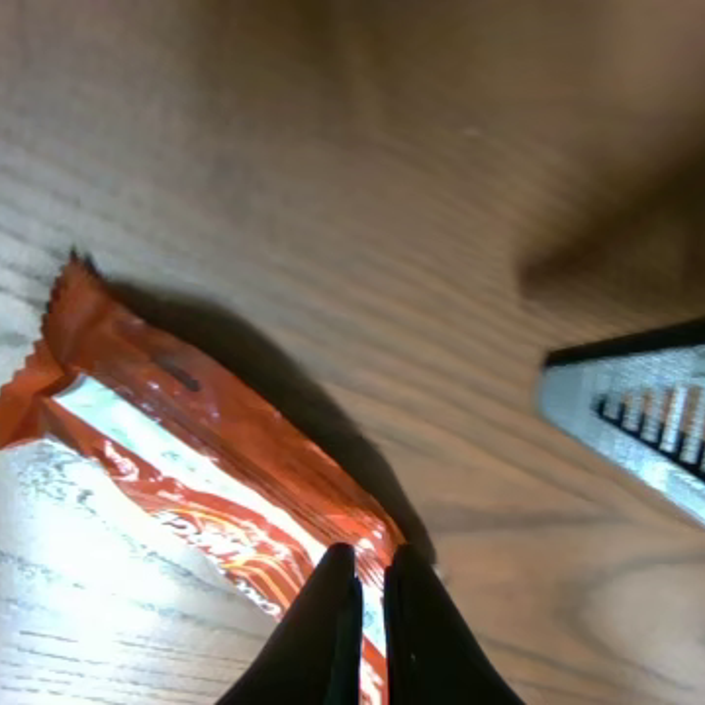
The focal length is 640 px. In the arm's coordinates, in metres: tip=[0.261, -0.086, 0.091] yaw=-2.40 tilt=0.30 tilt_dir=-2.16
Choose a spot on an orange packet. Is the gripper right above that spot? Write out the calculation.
Orange packet: pixel (116, 390)
Where the gripper would land: (262, 340)
Offset right in the image ≈ -0.039 m
Offset up in the image ≈ 0.002 m
Image right, in the arm's axes = (cos(yaw), sin(yaw)) = (cos(-2.40), sin(-2.40)) = (-0.737, -0.675)
Image up, in the arm's axes = (-sin(yaw), cos(yaw)) = (0.675, -0.737)
Move = offset right × image right + offset up × image up = -0.039 × (-0.737, -0.675) + 0.002 × (0.675, -0.737) = (0.030, 0.025) m
Goal = tip + move = (0.261, -0.086) + (0.030, 0.025) = (0.291, -0.061) m
Distance to move = √(0.030² + 0.025²) = 0.039 m
Lined up (within 0.02 m)? 0.039 ≥ 0.02, so no
